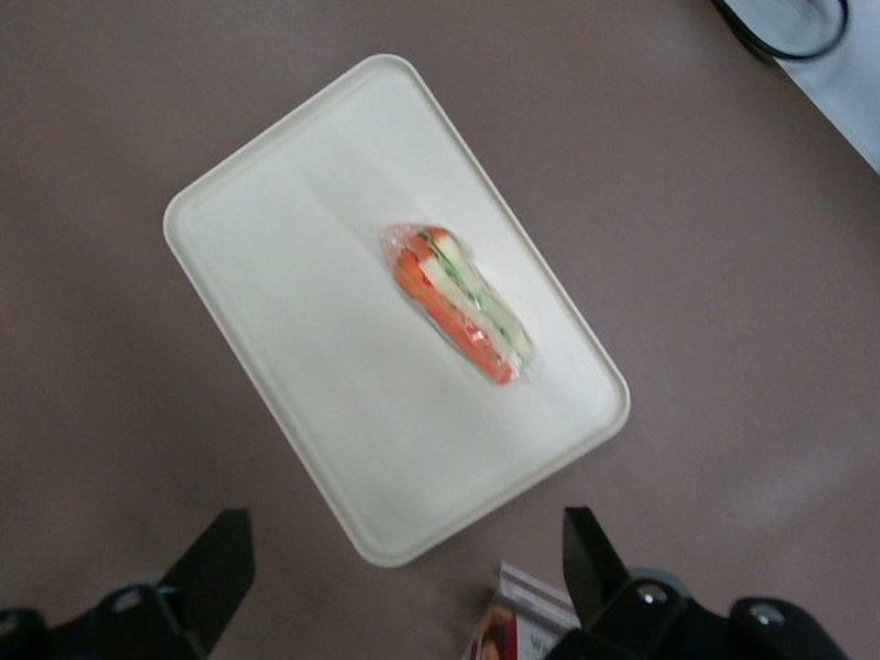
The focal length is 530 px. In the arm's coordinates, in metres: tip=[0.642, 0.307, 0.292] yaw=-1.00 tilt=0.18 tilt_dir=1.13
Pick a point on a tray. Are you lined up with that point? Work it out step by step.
Tray: pixel (410, 443)
Spot straight below the gripper: (471, 400)
Gap right in the image ~ -0.053 m
Gap up in the image ~ -0.036 m
Image right, in the arm's axes = (cos(yaw), sin(yaw)) = (cos(-1.00), sin(-1.00)) = (0.540, -0.841)
Image up, in the arm's axes = (-sin(yaw), cos(yaw)) = (0.841, 0.540)
Move = gap right * image right + gap up * image up = -0.053 * (0.540, -0.841) + (-0.036) * (0.841, 0.540) = (-0.059, 0.025) m
Target = tip + move = (0.642, 0.307) + (-0.059, 0.025) = (0.583, 0.332) m
Length of the move = sqrt((-0.059)**2 + 0.025**2) = 0.064 m
Lined up (within 0.02 m)? 0.064 >= 0.02, so no
